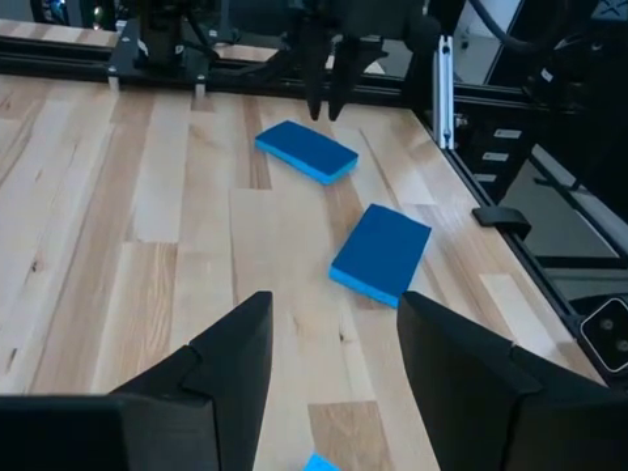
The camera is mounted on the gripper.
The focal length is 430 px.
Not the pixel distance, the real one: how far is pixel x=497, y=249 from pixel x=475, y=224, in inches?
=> 1.5 inches
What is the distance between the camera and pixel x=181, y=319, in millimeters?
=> 295 millimeters
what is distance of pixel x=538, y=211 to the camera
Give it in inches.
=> 81.9 inches
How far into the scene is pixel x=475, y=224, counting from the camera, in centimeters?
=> 44.5 centimeters
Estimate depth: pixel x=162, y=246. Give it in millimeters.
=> 344 millimeters
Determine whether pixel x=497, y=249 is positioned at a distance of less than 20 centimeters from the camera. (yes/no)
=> No
